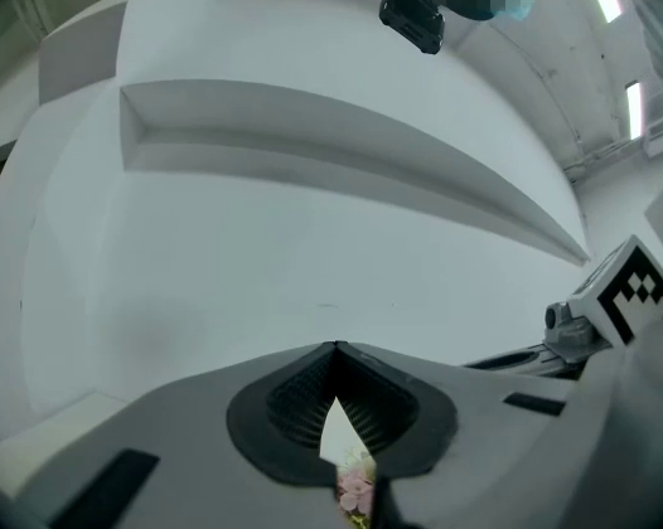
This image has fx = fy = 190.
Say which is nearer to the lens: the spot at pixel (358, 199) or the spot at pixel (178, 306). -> It looks like the spot at pixel (178, 306) is nearer.
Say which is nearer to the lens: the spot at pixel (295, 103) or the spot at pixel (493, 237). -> It looks like the spot at pixel (295, 103) is nearer.
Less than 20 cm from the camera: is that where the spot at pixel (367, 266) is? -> no
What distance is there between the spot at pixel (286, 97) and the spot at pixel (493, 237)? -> It's about 92.8 cm.
